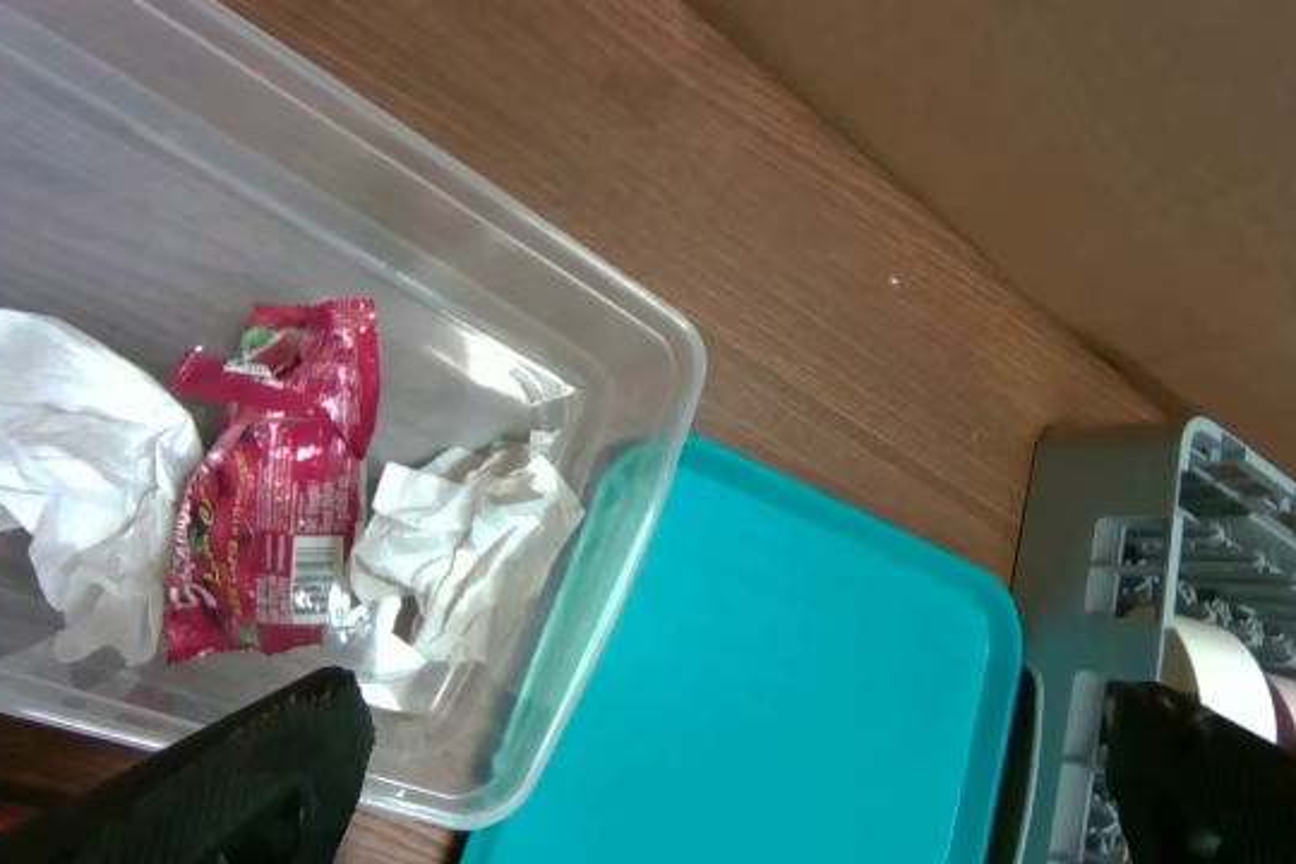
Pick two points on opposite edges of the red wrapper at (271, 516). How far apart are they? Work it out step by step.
True size: about 12.5 cm
Endpoints: (269, 653), (276, 308)
Apparent size = sqrt((276 - 269)^2 + (653 - 308)^2) = 345 px
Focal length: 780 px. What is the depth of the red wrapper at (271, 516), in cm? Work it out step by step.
Distance from the camera = focal length * true size / apparent size = 780 * 12.5 / 345 = 28.3 cm
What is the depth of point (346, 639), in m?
0.299
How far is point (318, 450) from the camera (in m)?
0.289
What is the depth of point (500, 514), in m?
0.296
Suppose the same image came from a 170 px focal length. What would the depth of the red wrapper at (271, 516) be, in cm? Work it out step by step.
Distance from the camera = focal length * true size / apparent size = 170 * 12.5 / 345 = 6.2 cm
